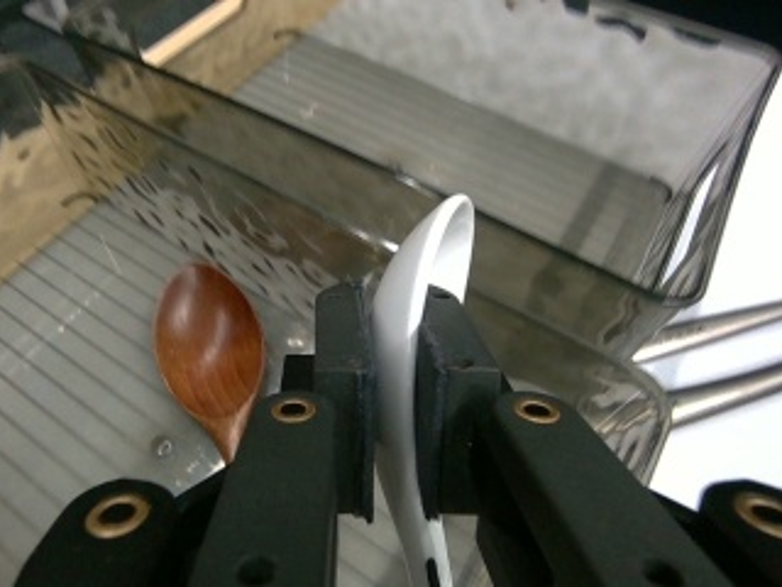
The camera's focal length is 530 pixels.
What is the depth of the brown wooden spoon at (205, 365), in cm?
19.9
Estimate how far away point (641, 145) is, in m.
0.272
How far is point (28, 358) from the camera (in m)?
0.218
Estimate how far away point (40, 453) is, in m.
0.197
